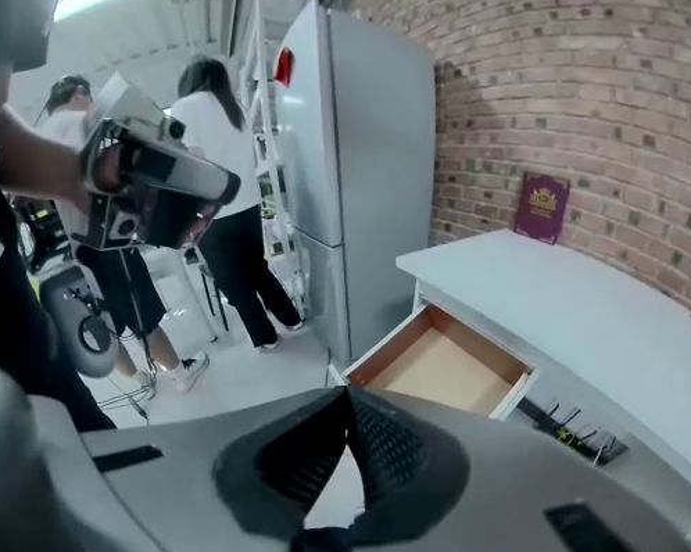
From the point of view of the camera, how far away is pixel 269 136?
2.994ft

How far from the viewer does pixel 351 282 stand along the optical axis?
33.39 inches

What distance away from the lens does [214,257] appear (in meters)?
0.829

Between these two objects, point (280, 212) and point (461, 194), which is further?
point (280, 212)

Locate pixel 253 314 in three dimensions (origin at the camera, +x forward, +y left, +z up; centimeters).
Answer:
(102.3, 47.5, -19.5)

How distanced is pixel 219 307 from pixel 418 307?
130.5cm

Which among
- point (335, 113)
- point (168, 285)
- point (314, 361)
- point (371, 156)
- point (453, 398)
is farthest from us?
point (168, 285)

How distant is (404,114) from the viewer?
664 millimetres

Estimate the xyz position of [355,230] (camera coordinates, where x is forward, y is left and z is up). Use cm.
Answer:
(76.2, -3.8, 16.6)

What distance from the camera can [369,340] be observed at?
3.493ft

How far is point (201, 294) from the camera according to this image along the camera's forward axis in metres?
1.702

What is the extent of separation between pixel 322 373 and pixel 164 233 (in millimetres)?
1037

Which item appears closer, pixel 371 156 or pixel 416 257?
pixel 416 257

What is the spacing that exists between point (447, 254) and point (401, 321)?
731mm

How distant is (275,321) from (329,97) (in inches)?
50.25

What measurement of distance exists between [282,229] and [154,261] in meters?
0.742

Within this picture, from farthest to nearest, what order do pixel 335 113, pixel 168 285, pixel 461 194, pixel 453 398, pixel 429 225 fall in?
pixel 168 285 → pixel 429 225 → pixel 461 194 → pixel 335 113 → pixel 453 398

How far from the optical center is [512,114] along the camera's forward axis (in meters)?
0.524

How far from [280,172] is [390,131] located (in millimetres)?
611

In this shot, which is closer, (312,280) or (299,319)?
(312,280)

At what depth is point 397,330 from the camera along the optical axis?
497 millimetres

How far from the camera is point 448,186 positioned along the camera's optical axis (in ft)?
2.881

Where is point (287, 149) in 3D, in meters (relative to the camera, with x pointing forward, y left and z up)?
(0.826, 0.253, 0.557)
